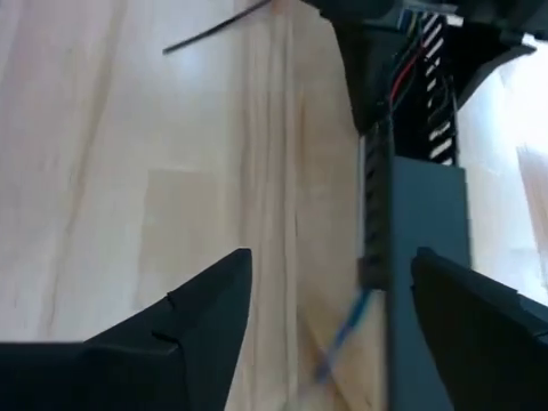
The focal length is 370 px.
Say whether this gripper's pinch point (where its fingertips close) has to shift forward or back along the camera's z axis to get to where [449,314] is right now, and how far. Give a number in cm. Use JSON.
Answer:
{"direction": "back", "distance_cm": 2.6}

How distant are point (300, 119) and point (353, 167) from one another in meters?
0.050

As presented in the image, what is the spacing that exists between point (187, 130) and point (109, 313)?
0.117m

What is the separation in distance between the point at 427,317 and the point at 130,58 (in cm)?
24.5

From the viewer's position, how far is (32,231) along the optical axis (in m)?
0.211

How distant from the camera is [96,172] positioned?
227 mm

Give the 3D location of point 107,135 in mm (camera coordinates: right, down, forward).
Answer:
(-100, -43, 235)

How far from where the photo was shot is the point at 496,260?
0.813ft

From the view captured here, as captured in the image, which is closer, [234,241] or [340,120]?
[234,241]

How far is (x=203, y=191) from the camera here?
0.764 ft

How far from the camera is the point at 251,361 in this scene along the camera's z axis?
0.207 metres

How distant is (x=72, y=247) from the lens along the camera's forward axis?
212 mm

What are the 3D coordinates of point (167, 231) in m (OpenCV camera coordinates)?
(-0.061, 0.015, 0.222)

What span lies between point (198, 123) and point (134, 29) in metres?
0.084

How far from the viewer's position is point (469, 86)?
24.0cm

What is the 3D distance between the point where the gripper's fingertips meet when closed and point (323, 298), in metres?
0.121

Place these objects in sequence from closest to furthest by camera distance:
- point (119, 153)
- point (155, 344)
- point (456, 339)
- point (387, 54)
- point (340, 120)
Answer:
point (155, 344) < point (456, 339) < point (387, 54) < point (119, 153) < point (340, 120)

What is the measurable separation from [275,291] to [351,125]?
130 mm

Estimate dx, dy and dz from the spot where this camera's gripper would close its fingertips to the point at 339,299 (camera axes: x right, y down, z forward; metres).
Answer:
(0.019, 0.038, 0.116)

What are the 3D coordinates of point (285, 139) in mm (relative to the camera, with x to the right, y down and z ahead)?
(9, -44, 253)

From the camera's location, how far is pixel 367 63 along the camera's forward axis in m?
0.210

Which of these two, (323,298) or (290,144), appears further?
(290,144)

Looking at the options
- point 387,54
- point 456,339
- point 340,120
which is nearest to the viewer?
point 456,339

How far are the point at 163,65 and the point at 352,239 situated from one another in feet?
0.560

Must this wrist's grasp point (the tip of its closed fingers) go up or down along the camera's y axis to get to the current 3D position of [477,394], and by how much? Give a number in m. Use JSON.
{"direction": "down", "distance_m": 0.019}

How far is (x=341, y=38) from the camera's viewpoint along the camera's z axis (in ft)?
0.729

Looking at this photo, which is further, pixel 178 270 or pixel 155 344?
pixel 178 270
